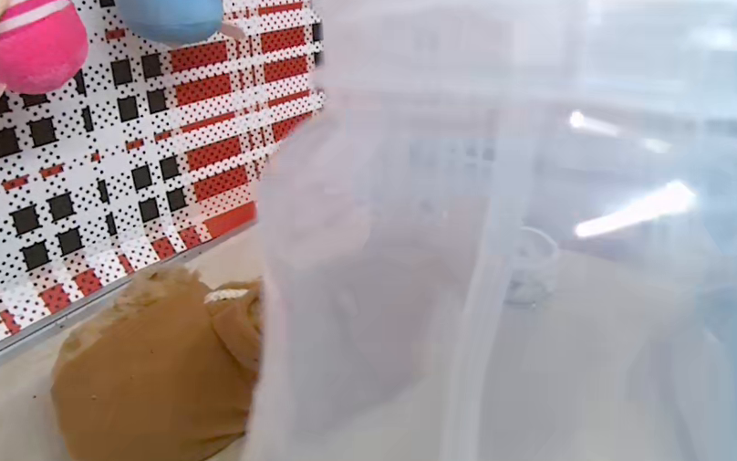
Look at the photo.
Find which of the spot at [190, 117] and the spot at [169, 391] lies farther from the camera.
The spot at [190, 117]

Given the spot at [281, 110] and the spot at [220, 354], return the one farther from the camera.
The spot at [281, 110]

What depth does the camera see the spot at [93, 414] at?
39.8 centimetres

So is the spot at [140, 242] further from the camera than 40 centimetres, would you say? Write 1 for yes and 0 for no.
1

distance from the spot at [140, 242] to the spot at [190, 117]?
13.5 centimetres

